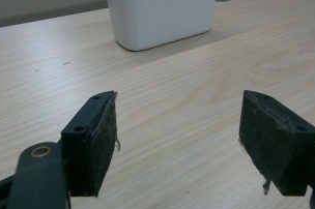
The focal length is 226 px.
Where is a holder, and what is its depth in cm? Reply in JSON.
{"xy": [161, 1], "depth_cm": 26.5}
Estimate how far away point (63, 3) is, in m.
1.456
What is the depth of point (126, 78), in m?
0.241
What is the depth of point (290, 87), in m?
0.220
